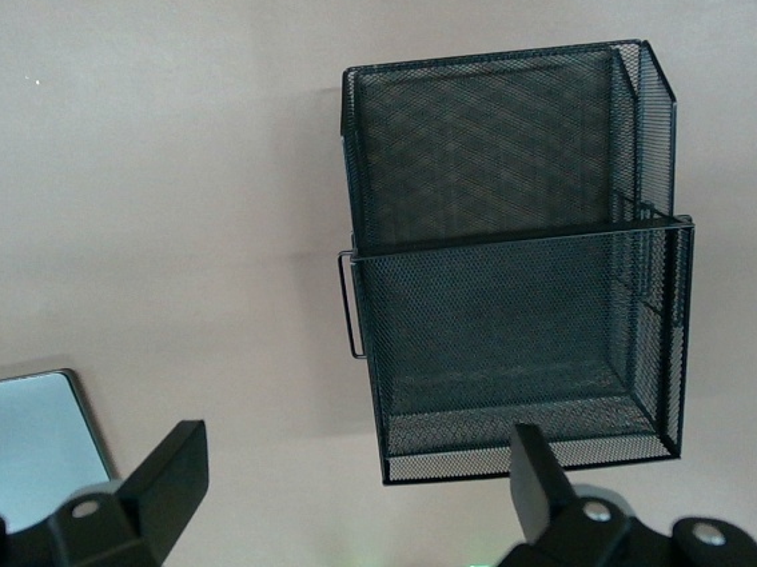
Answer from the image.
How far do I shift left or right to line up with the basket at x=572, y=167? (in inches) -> right by 7.2 inches
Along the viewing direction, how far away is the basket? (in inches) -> 19.7 inches
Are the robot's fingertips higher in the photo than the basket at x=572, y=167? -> no
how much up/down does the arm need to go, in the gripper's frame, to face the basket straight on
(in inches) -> up by 3.9 inches
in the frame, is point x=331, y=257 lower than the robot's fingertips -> no
